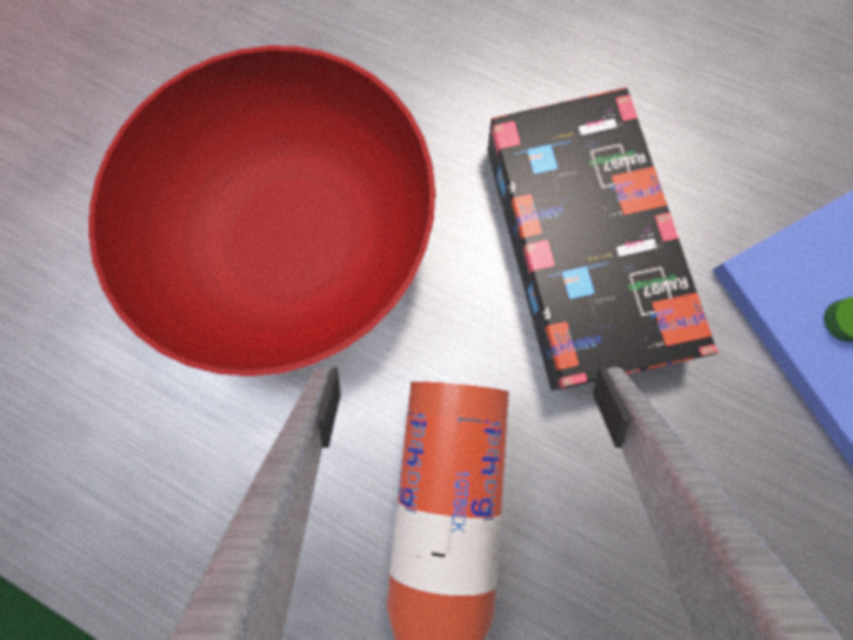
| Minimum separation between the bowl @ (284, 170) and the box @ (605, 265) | 4.0 cm |
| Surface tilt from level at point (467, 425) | 12 degrees |
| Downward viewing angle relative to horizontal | 78 degrees |
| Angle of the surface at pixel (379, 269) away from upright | 53 degrees |
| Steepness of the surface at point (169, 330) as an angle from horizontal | 66 degrees |
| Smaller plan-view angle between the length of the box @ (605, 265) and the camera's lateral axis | 78 degrees |
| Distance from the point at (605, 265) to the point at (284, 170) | 19.3 cm |
